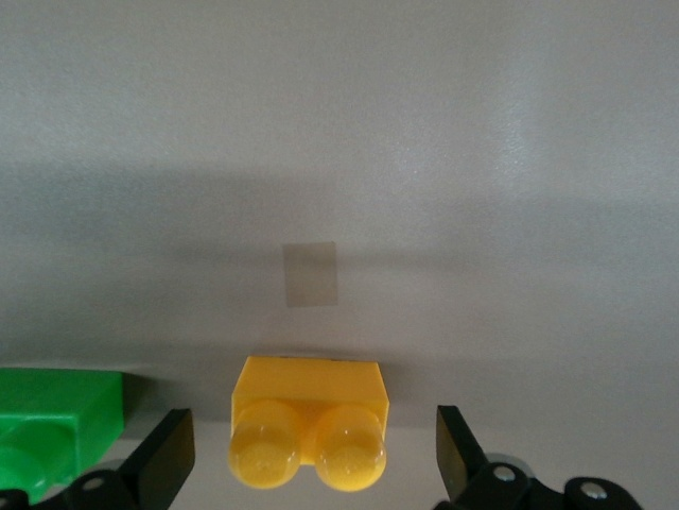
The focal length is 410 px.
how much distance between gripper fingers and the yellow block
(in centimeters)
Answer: 0.7cm
